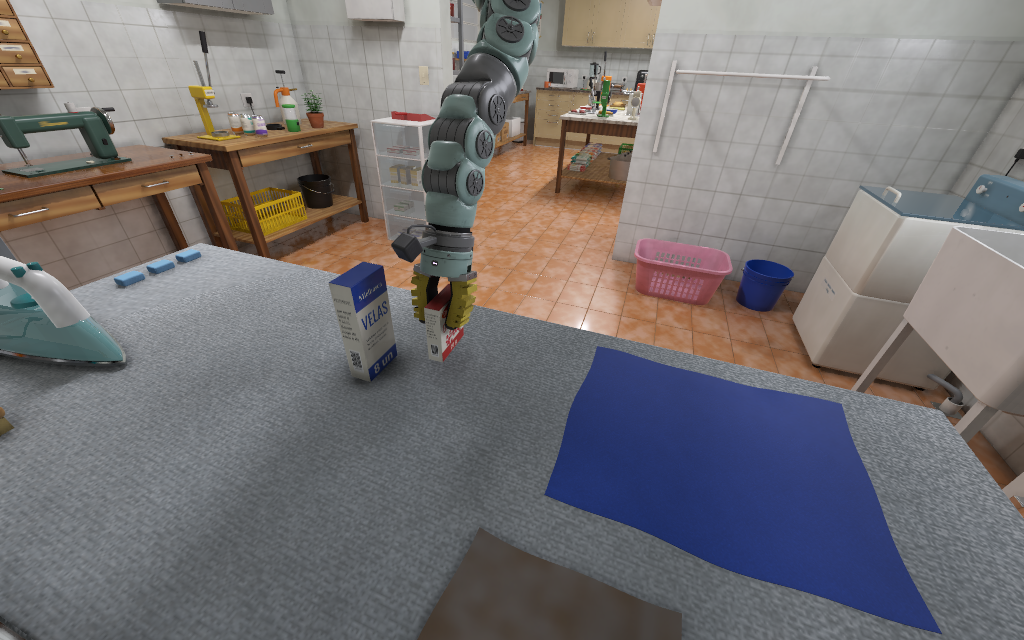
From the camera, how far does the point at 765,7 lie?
2.064 metres

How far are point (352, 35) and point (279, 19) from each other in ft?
1.858

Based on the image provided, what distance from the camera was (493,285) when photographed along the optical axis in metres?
2.631

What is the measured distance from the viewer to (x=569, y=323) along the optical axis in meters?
2.282

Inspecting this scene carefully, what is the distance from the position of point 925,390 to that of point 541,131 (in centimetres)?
634.3

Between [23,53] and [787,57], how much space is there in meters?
3.663

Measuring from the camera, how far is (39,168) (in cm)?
171.3

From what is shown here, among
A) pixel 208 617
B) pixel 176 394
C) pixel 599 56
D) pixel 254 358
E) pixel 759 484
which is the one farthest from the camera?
pixel 599 56

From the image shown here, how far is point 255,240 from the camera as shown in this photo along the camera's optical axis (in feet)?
8.431

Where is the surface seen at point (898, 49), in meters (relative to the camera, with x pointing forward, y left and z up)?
(1.975, -1.953, 1.367)

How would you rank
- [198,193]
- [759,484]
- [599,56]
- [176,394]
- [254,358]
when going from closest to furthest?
[759,484], [176,394], [254,358], [198,193], [599,56]

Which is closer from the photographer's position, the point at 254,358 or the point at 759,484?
the point at 759,484

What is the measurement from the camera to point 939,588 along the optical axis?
0.374 m

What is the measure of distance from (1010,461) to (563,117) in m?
3.967

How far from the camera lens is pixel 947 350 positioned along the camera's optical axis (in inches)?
48.40

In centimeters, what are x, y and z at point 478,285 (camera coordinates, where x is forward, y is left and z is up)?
(262.4, 22.5, 23.2)

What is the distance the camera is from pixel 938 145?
2.104m

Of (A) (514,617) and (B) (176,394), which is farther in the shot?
(B) (176,394)

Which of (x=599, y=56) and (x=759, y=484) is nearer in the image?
(x=759, y=484)

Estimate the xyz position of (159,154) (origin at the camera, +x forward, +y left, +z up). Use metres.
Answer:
(2.071, 1.868, 0.877)

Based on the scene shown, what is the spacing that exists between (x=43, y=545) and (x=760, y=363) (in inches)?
94.87

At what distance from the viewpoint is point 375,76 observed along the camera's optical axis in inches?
116.17

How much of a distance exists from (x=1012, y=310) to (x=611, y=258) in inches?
84.80
